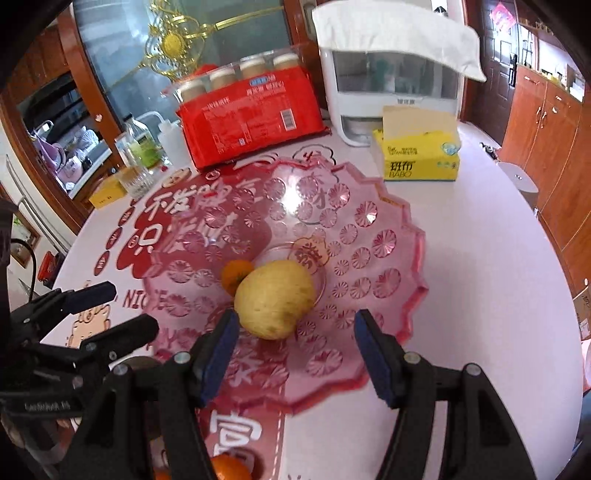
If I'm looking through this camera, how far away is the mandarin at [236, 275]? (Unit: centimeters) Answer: 22.8 cm
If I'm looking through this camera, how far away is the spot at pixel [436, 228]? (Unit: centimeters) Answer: 25.4 cm
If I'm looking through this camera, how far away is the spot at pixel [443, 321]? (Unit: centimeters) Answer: 18.9 cm
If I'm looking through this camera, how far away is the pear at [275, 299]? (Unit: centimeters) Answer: 18.0 cm
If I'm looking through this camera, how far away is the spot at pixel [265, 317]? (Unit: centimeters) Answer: 17.8 cm
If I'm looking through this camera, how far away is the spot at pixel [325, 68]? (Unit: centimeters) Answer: 29.3 cm
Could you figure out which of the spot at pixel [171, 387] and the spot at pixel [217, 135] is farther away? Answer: The spot at pixel [217, 135]
